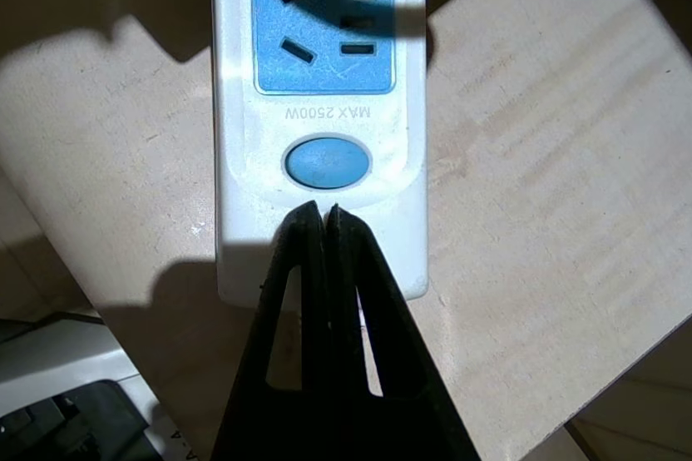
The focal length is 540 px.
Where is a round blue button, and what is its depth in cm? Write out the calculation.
Pixel: (328, 162)
Edges: (284, 163), (369, 163)
Span in the image = 369 - 284 = 85 px
Physical span ≈ 2.1 cm
Distance = focal length · physical span / span in the image = 540 · 2.1 / 85 = 13.3 cm
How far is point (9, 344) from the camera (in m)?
0.637
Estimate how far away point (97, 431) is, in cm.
65.2
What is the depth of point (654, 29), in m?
0.190
